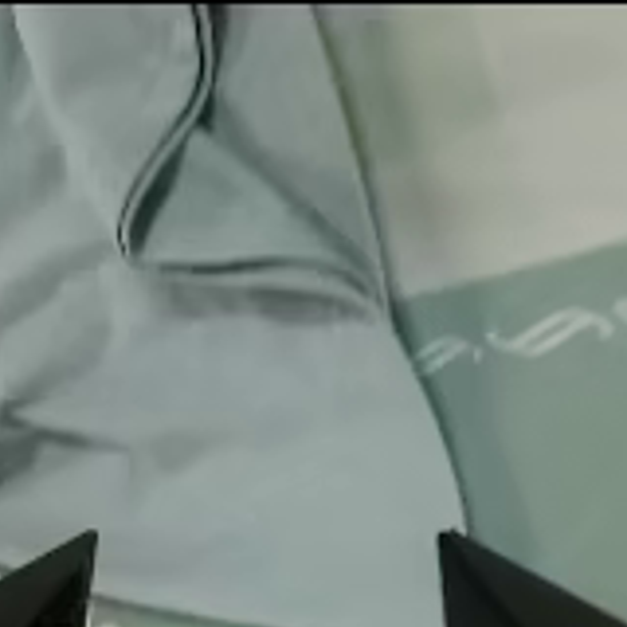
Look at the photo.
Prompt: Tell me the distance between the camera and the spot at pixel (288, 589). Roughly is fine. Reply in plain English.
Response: The spot at pixel (288, 589) sits about 32 centimeters away.

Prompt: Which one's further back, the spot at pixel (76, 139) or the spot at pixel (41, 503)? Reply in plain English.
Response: The spot at pixel (41, 503), I'd say.

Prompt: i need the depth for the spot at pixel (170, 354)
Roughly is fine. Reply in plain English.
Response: About 33 centimeters.

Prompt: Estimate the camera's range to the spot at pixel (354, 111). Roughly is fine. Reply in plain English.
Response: 27 centimeters, roughly.

